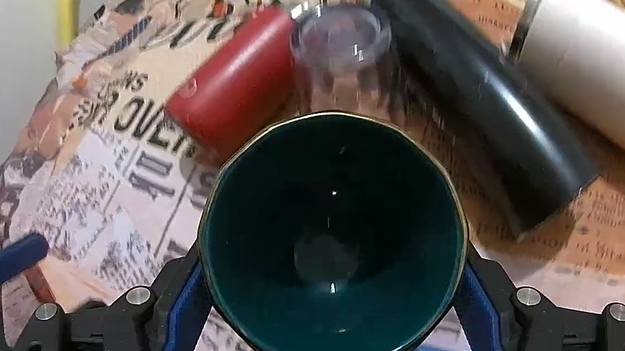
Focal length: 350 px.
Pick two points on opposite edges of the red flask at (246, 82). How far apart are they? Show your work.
Physical size ≈ 5.8 cm
Edges: (215, 52), (277, 112)
Size in the image = sqrt((277 - 215)^2 + (112 - 52)^2) = 86 px
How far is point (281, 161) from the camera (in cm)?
11.3
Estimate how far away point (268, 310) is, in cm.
9.9
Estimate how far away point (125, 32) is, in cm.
55.9
